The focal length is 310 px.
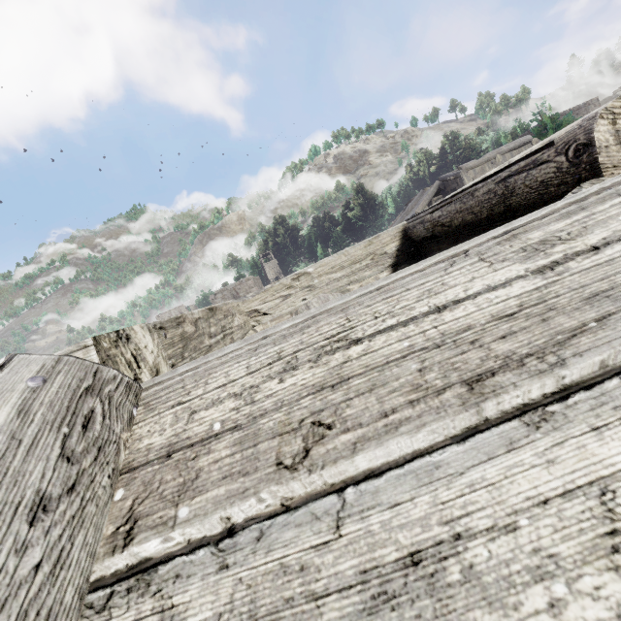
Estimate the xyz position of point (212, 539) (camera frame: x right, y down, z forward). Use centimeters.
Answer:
(-20, 47, 64)

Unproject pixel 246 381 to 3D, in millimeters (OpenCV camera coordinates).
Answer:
(-197, 222, 965)

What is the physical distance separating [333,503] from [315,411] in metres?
0.22

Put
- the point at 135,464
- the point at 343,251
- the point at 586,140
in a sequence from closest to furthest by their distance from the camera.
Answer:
the point at 135,464 → the point at 586,140 → the point at 343,251

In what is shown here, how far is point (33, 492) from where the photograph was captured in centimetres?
68

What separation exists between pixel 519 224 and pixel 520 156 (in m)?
0.91

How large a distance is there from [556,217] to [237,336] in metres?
2.45

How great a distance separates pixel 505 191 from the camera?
1809 mm

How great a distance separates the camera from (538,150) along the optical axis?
5.03 ft

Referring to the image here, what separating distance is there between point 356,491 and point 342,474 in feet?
0.15

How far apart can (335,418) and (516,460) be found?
37 cm

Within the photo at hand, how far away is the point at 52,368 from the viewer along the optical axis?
94 cm

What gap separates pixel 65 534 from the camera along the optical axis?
0.67 meters

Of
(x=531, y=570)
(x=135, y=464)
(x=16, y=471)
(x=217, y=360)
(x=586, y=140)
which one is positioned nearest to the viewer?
(x=531, y=570)

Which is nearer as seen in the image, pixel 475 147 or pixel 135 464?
pixel 135 464

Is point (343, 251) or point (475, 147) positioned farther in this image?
point (475, 147)

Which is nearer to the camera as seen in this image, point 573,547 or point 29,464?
point 573,547

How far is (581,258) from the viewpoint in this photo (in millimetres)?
868

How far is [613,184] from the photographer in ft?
3.50

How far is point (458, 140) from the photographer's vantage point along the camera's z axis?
2562 inches

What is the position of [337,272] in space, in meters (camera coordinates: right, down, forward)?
(0.31, -0.44, 3.56)

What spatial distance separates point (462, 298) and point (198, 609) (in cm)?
94

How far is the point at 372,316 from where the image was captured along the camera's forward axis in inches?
39.0
